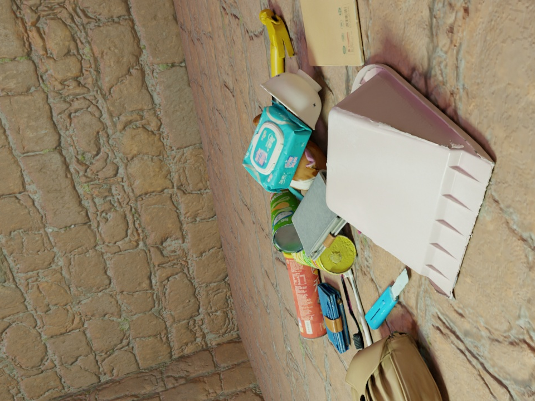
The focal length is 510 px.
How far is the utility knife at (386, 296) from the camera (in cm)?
80.9
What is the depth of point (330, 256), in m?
0.96
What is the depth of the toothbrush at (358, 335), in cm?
96.8
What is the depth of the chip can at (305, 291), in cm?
118.7
